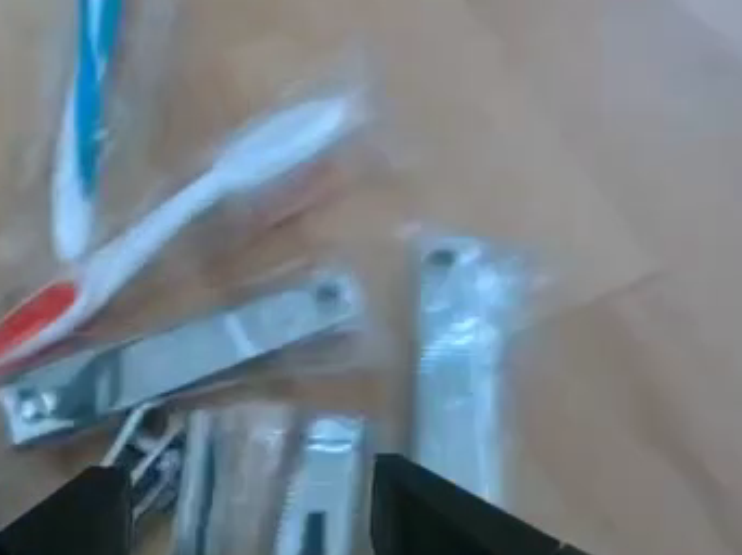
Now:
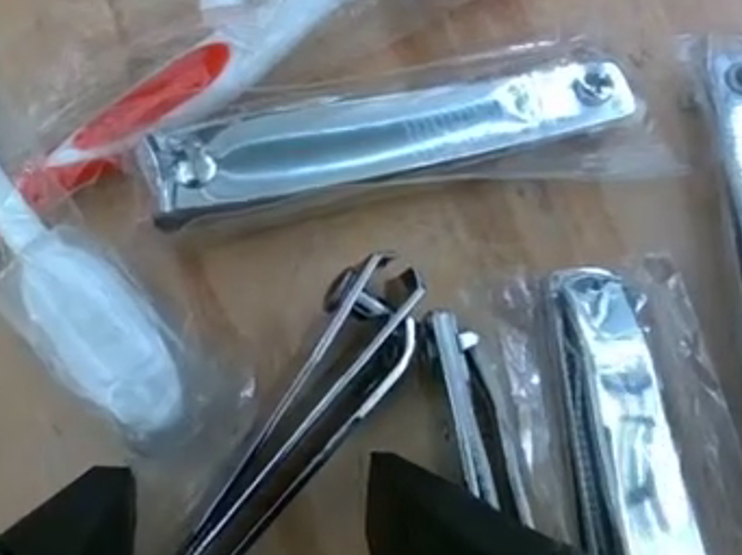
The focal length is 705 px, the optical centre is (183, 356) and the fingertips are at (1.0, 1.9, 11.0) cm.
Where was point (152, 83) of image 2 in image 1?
[19, 314]
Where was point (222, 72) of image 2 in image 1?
[69, 307]
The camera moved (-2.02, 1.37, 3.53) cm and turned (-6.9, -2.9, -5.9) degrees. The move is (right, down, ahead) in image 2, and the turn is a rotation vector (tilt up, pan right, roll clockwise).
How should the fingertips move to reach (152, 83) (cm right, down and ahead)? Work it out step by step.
Same point in image 1: (19, 314)
Lens distortion: small
Without the rotation = (19, 314) rotated by (6.9, 2.9, 5.9) degrees = (63, 214)
Shift in y = 214 − 83 = 131 px
Pixels from centre = 214 − 356 = -142 px
Depth = (focal length × move down − pixels from centre × move ahead) / shift = (705 × 1.37 − (-142) × 3.53) / 131 = (965.85 − (-501.26)) / 131 = 1467.11 / 131 = 11.2 cm
Right of the camera = (x − centre x) × depth / focal length = (152 − 183) × 11.2 / 705 = -0.5 cm
Down from the camera = (y − centre y) × depth / focal length = (83 − 356) × 11.2 / 705 = -4.3 cm
Offset = (right, down, depth) − fingertips = (-0.5, -4.3, 11.2) − (1.0, 1.9, 11.0) = (-1.5, -6.2, 0.2) cm
Is that point where the fingertips would close? no
